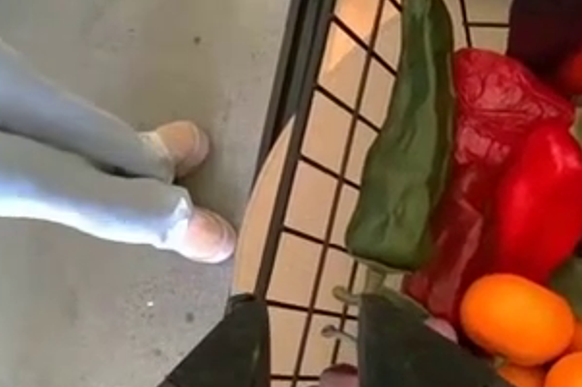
[request] The green pod at (407, 171): which way does the red chili at (555, 192) have to move to get there, right or left?
[reply] Left
[request] Would the robot find the red chili at (555, 192) narrow enough for its fingers, which open to 2 centimeters?
[reply] No
